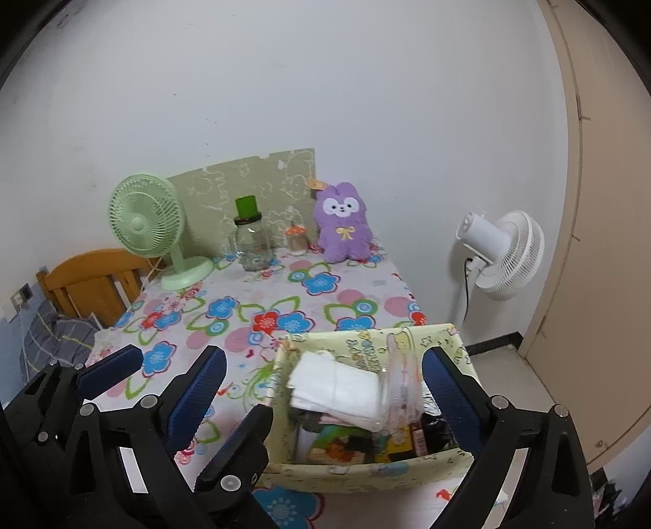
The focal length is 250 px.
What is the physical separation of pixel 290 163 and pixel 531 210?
0.925 metres

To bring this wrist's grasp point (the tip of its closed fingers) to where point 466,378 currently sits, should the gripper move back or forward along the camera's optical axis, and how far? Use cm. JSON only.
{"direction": "back", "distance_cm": 4.8}

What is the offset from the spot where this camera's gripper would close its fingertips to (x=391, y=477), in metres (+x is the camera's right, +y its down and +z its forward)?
(0.049, 0.110, 0.008)

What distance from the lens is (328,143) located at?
0.610m

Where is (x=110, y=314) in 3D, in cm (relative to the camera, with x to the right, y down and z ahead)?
(-92.4, 15.3, 79.1)

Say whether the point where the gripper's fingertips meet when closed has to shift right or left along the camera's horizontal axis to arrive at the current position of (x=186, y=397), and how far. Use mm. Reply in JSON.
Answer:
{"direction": "left", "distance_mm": 50}

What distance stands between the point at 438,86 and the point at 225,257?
83.9 centimetres

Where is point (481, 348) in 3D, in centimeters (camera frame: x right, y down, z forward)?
(83.8, 36.9, 109.9)

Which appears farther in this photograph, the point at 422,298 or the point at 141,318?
the point at 422,298

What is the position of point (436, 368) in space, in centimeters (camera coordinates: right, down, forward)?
(4.9, 3.9, 9.6)

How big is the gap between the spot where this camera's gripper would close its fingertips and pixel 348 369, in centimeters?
12.1

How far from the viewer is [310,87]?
1.724ft

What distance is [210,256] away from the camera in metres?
0.749

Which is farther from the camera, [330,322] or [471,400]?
[330,322]

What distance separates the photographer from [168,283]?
1.953 feet

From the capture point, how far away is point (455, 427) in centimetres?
7.4

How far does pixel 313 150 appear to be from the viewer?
619 millimetres

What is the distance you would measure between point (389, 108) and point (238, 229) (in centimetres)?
52.8

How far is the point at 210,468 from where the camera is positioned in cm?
6.1

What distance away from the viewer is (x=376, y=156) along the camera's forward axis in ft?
2.079

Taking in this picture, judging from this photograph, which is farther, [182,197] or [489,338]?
[489,338]

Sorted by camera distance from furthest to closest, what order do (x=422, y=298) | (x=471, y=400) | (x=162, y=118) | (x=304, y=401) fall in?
(x=422, y=298) > (x=162, y=118) > (x=304, y=401) > (x=471, y=400)

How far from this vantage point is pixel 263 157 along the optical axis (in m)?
0.617

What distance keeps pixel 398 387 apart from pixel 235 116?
0.710 meters

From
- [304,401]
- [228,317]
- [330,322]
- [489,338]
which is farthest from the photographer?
[489,338]

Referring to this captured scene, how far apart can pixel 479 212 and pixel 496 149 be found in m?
0.240

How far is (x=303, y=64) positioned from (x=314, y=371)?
0.714 meters
